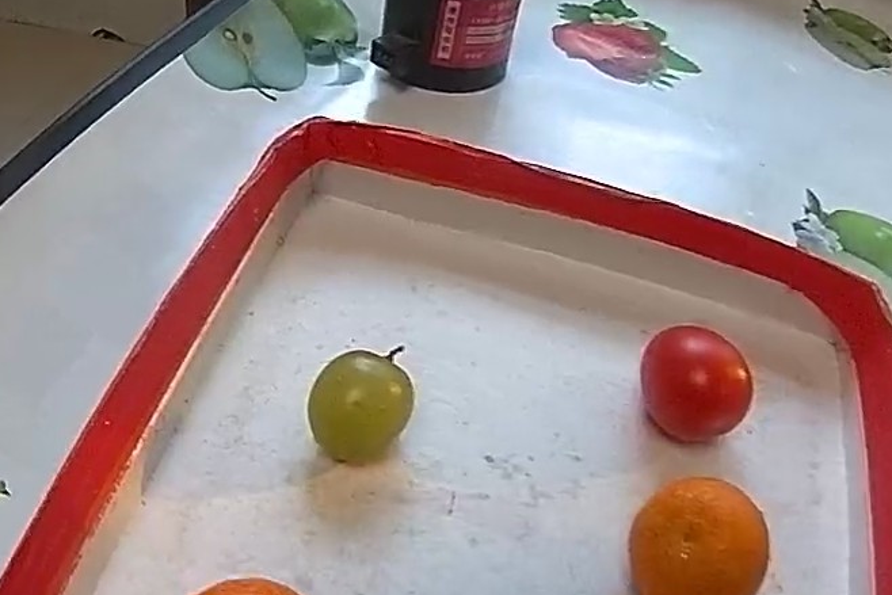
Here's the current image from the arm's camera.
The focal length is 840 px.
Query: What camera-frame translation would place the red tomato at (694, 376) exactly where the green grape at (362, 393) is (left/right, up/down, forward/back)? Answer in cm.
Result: 8.8 cm to the left; 0.5 cm down; 1.5 cm back
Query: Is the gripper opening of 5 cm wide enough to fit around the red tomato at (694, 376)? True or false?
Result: true
